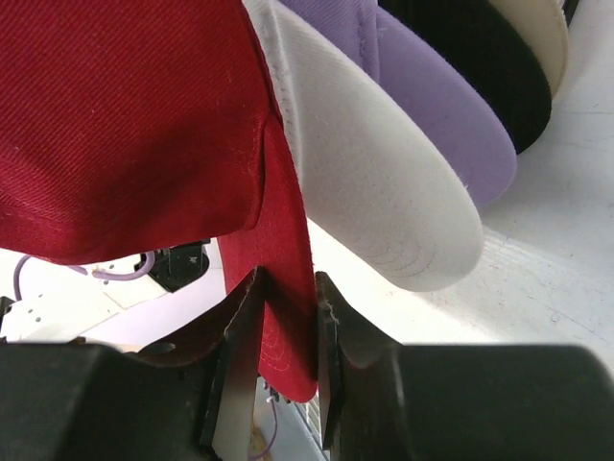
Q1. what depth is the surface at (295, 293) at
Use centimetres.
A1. 12.9

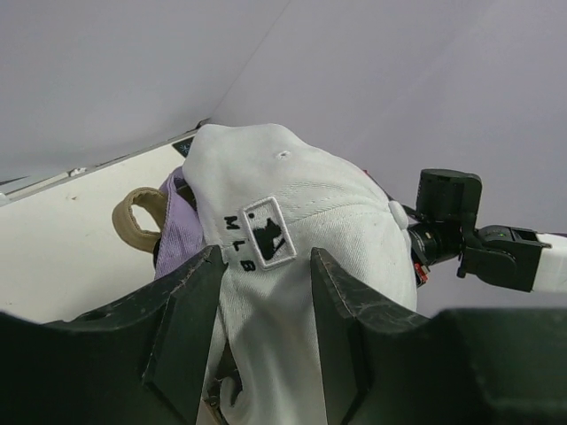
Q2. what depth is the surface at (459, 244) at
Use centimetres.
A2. 40.8

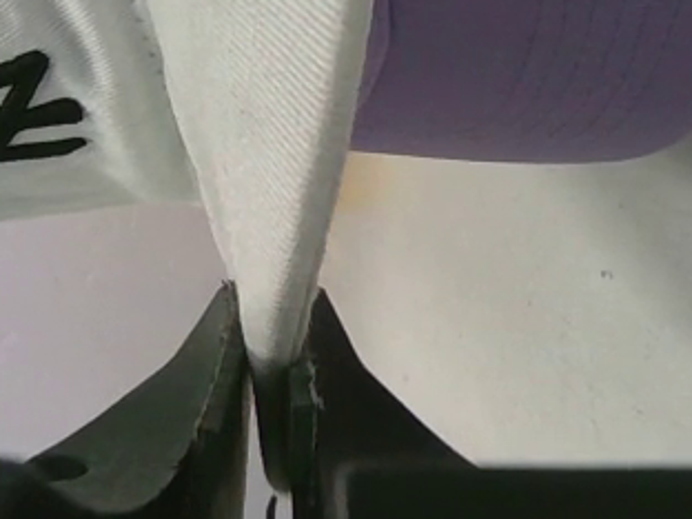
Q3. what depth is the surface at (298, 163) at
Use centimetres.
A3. 10.0

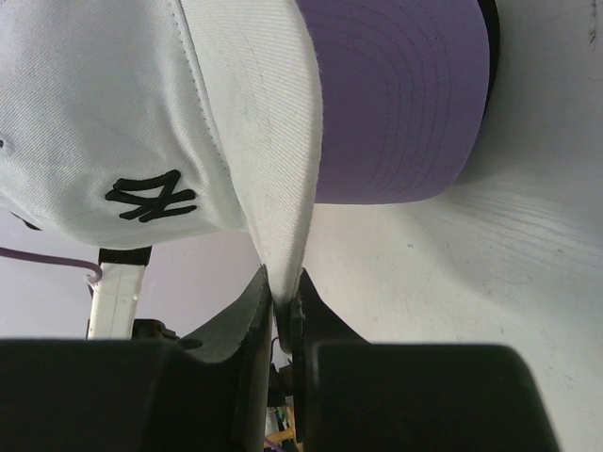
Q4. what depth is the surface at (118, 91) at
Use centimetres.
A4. 15.8

